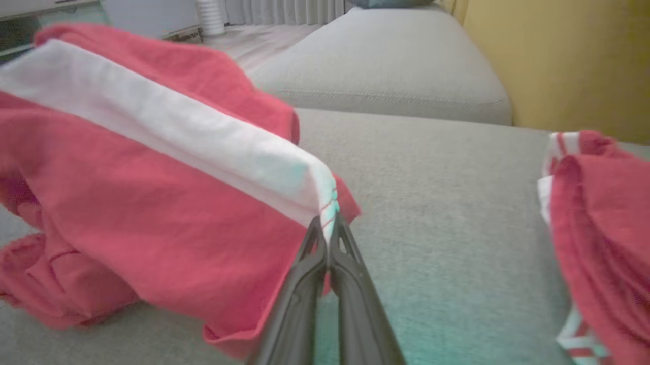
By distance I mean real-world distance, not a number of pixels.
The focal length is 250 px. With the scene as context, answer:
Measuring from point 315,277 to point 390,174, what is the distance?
0.461 ft

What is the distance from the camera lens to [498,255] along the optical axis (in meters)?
0.137

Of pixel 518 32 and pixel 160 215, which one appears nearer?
pixel 160 215

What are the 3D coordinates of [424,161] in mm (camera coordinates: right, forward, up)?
(82, 209, 34)

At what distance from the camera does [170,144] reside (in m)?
0.110

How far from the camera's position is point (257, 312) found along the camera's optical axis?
104 millimetres

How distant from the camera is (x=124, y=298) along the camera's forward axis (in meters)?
0.114

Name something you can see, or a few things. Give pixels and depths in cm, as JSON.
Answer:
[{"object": "garment", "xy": [152, 188], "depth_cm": 10.4}]

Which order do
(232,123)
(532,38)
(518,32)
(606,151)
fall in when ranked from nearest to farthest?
(232,123) < (606,151) < (532,38) < (518,32)

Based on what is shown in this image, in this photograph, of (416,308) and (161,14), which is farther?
(161,14)

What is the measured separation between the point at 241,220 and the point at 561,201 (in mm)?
167

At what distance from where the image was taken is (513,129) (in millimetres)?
272

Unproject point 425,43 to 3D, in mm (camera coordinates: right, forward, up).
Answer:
(247, 611, 396)

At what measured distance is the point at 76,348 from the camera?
0.380 ft

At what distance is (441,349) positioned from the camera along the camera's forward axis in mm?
107

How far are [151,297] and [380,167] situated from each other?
170 mm

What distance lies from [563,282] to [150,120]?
212 millimetres

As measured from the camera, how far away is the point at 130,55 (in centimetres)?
13.0
